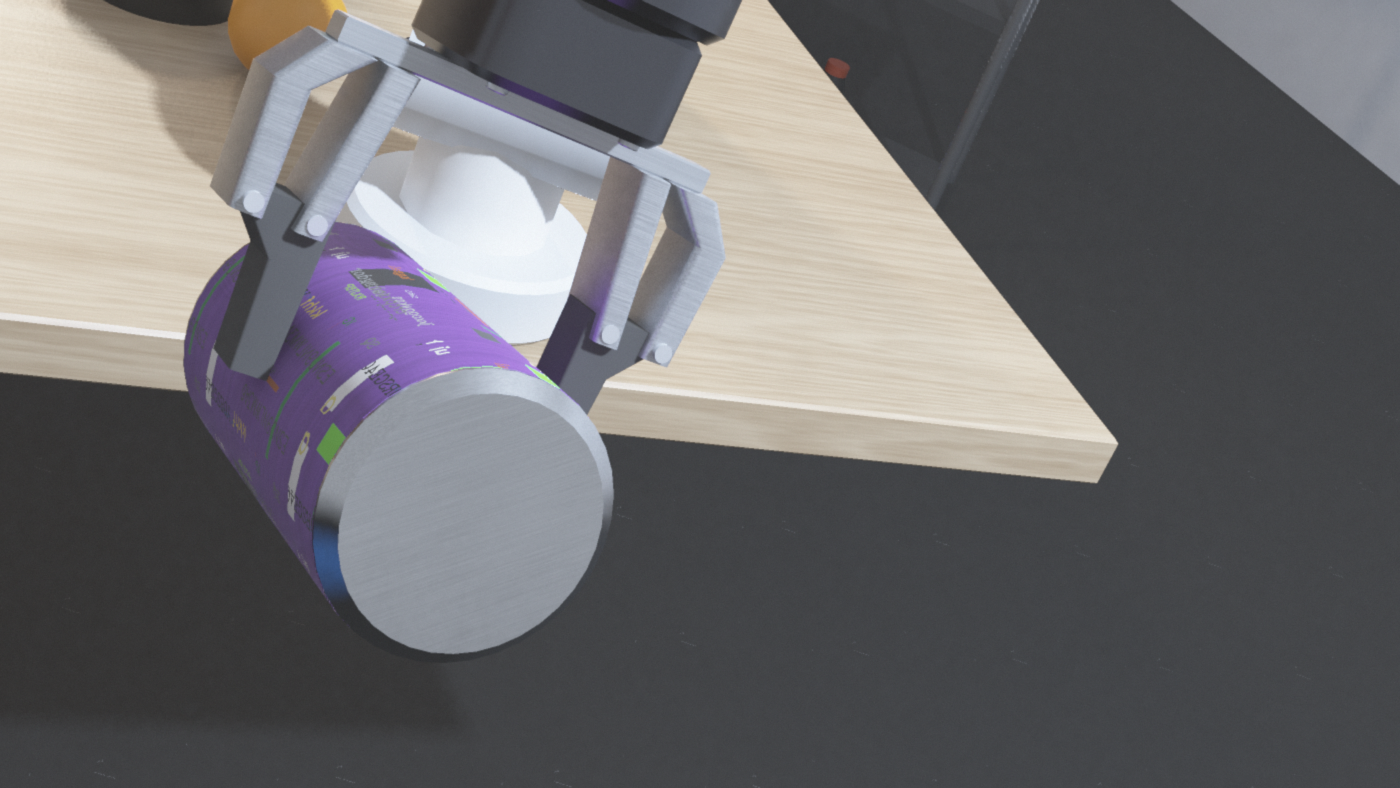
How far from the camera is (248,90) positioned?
48.8cm

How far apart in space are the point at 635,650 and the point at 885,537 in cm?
39.8

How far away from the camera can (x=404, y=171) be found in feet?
3.595

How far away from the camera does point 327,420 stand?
0.468 m

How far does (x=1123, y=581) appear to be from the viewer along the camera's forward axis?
2369 millimetres

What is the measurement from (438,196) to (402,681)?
2.762ft

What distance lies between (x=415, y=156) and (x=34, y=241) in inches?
6.94

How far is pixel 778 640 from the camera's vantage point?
205.3 cm

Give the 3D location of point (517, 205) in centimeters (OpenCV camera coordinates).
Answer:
(-8.4, -8.6, 104.5)

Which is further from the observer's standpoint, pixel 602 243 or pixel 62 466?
pixel 62 466

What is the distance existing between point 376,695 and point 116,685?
205mm

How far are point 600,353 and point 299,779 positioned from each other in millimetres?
1215

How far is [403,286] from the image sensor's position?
51.5 cm

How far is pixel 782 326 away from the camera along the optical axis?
3.878ft

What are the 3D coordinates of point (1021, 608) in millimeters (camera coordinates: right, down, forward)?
(317, 211, 2251)

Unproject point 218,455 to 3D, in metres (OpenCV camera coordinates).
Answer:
(-0.418, 0.053, 1.983)

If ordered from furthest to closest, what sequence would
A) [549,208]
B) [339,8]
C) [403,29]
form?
[403,29]
[339,8]
[549,208]

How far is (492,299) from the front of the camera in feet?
3.410

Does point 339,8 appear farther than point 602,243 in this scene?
Yes

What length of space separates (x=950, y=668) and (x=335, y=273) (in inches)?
64.89

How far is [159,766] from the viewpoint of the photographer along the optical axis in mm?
1639

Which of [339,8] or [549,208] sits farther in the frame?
[339,8]

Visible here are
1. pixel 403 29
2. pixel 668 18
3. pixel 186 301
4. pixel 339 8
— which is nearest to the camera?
pixel 668 18
